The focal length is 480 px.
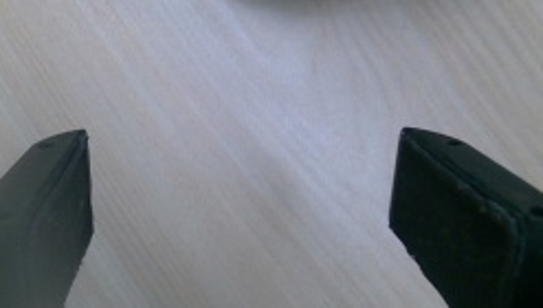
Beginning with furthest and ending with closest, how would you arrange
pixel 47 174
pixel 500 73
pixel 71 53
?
pixel 500 73, pixel 71 53, pixel 47 174

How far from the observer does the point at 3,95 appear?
159 millimetres

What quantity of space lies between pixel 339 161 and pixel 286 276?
0.146 feet

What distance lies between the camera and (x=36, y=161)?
0.081 m

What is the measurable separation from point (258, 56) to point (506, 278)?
117 millimetres

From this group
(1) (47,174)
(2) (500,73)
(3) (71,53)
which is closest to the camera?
(1) (47,174)

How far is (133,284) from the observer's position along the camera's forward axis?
0.540 feet

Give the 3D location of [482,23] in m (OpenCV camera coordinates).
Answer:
(0.076, -0.048, 0.186)

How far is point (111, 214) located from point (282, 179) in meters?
0.062

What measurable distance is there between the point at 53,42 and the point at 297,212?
0.107 metres

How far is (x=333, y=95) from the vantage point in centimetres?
17.6

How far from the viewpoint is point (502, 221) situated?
75mm

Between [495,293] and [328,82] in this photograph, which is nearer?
[495,293]

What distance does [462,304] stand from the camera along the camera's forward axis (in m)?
0.087

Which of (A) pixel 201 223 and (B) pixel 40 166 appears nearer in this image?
(B) pixel 40 166

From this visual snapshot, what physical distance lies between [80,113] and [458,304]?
131mm

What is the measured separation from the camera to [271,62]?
174 mm

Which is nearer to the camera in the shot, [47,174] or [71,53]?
[47,174]

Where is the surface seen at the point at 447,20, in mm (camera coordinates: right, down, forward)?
(63, -49, 184)

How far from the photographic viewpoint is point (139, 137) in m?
0.166

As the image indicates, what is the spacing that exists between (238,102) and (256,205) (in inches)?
1.47

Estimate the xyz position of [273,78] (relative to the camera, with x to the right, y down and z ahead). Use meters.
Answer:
(0.000, -0.027, 0.173)

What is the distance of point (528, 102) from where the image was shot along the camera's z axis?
0.187 m
